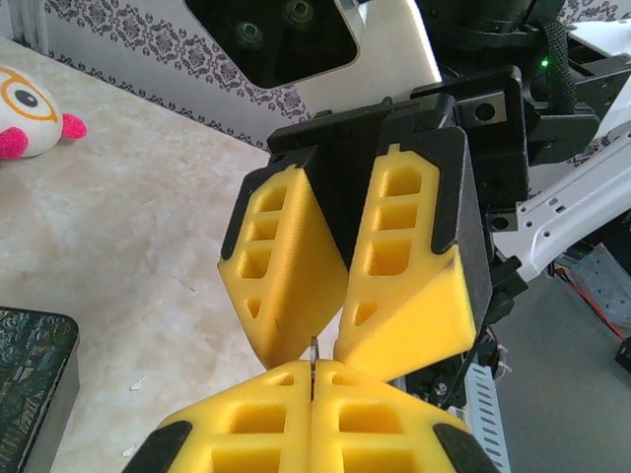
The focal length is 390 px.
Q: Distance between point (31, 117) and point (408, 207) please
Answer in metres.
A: I'd say 0.484 m.
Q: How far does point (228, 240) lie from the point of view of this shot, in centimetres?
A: Around 12.9 cm.
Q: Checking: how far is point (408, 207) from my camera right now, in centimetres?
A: It's 10.1 cm away.
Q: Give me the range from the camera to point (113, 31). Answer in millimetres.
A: Maybe 663 mm.
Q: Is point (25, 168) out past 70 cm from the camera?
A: no
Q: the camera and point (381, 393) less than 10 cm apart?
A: yes
